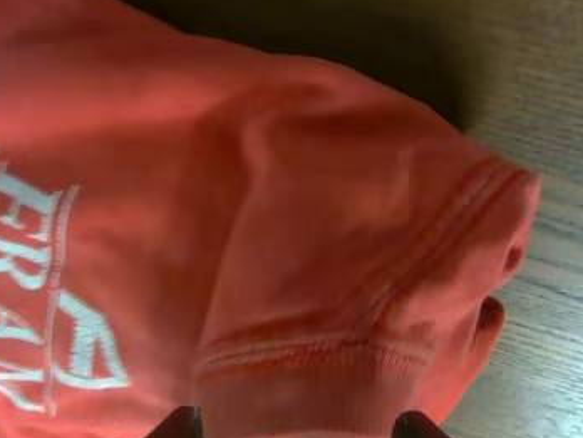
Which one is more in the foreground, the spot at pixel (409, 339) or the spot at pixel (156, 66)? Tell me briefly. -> Pretty sure it's the spot at pixel (409, 339).
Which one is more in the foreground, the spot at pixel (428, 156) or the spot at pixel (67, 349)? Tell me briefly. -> Pretty sure it's the spot at pixel (428, 156).
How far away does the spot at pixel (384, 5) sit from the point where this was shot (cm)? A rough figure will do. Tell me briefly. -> The depth is 16 cm.
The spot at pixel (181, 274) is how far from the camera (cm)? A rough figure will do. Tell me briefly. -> Maybe 16 cm.
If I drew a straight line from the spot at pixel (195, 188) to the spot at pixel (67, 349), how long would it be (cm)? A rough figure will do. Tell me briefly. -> The distance is about 7 cm.
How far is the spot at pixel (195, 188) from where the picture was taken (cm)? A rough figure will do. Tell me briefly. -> Around 16 cm.
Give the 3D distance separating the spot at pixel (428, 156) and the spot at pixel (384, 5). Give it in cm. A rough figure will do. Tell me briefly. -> About 6 cm, straight-line.
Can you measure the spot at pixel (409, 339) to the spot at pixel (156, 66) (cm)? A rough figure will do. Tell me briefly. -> I'd say 10 cm.
